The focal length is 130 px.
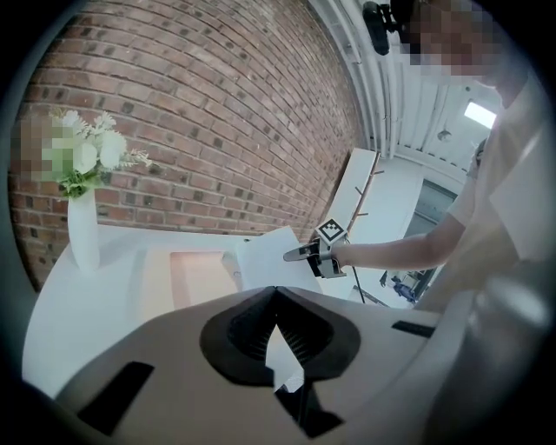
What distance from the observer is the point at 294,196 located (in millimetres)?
1007

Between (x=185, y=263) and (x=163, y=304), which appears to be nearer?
(x=163, y=304)

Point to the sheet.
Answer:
(269, 252)

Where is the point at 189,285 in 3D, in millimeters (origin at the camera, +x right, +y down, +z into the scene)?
(-224, 166, 288)

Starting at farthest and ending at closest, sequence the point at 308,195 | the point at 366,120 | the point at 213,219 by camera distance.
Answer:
the point at 366,120 > the point at 308,195 > the point at 213,219

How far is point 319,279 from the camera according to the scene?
591mm

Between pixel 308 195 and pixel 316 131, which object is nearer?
pixel 316 131

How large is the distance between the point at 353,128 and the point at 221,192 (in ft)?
5.599

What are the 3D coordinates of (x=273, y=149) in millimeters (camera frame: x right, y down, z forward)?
(-13, -403, 680)

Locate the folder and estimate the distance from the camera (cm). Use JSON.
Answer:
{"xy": [195, 274], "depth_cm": 33.3}

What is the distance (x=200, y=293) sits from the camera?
0.281 m

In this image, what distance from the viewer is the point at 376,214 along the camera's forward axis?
6.793 feet

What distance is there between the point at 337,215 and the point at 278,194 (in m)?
0.874

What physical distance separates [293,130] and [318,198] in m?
0.747

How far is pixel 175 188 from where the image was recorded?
0.434 metres

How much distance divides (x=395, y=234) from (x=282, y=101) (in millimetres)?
2621

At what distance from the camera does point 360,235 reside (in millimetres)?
2195

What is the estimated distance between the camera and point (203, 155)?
45.7 cm

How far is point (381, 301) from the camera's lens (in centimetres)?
186.5
